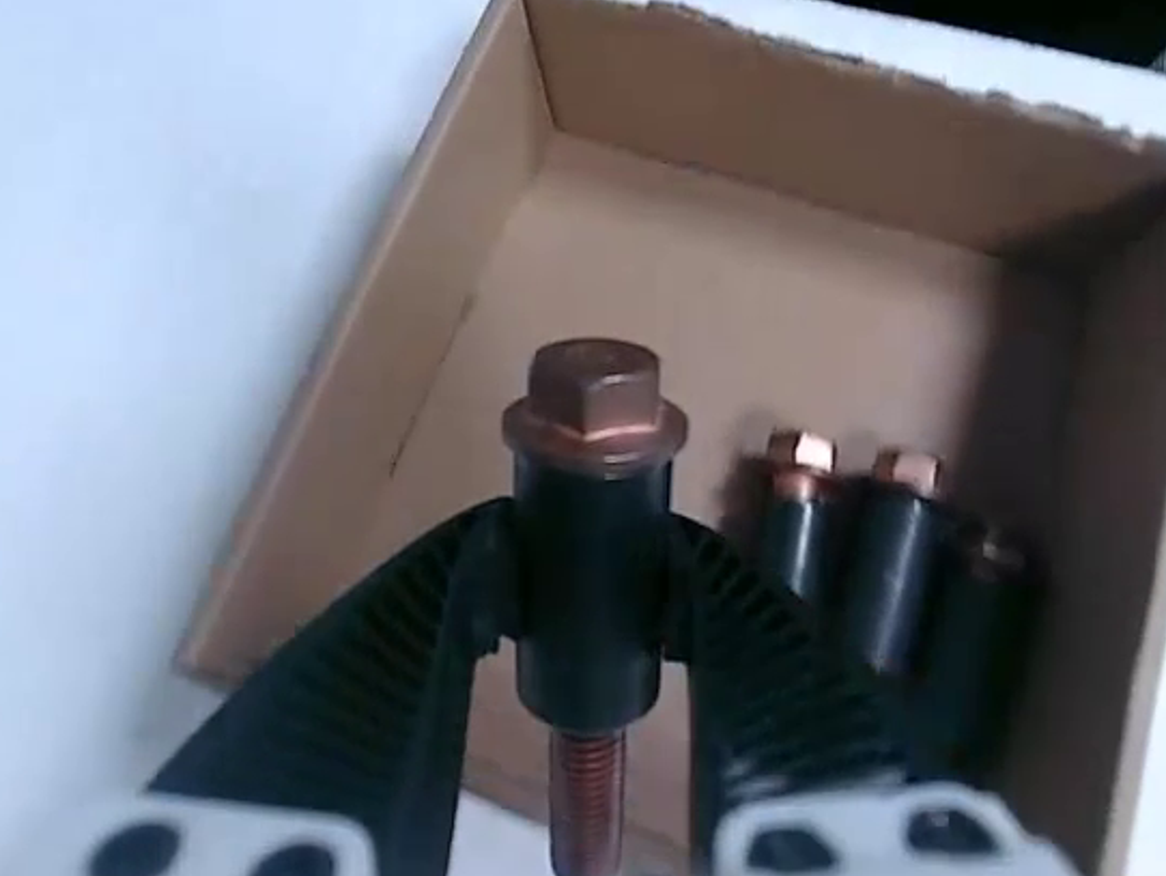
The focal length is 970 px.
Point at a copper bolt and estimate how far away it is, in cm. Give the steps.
Position in the image: (908, 470)
Endpoints: (876, 457), (940, 481)
Size in pixels = √((940 - 876)² + (481 - 457)²) = 68 px
Physical size ≈ 1.4 cm
Distance = focal length · physical size / size in pixels = 970 · 1.4 / 68 = 20.0 cm
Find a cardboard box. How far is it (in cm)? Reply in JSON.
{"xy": [865, 255], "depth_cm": 24.5}
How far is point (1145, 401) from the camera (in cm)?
19.2
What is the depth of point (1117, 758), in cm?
15.6
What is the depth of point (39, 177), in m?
0.27
